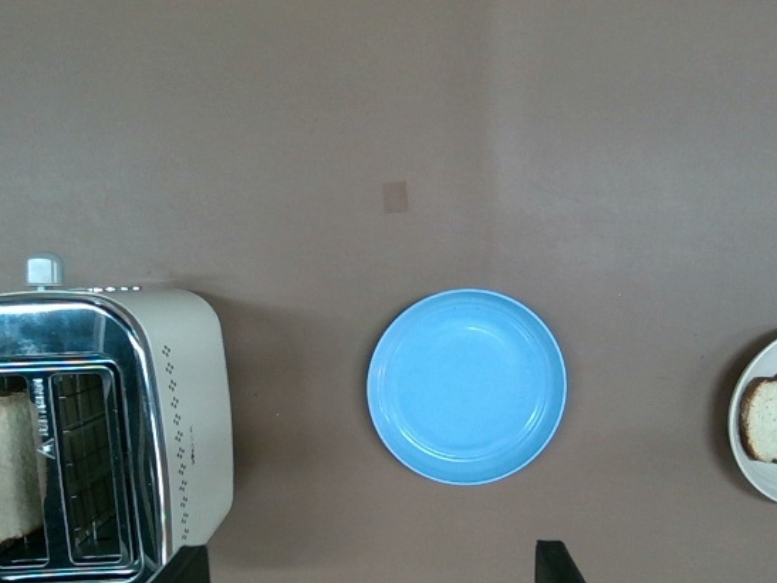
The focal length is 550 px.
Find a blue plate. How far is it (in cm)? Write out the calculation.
Pixel: (468, 376)
Opposite edges: (367, 386), (566, 386)
Size in the image = 566 - 367 = 199 px
Actual size ≈ 19.8 cm
Distance = focal length * actual size / size in the image = 550 * 19.8 / 199 = 54.7 cm
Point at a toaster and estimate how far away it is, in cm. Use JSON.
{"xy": [120, 366], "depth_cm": 37.4}
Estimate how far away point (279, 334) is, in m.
0.553
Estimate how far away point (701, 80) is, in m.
0.534
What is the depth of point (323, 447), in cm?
57.0
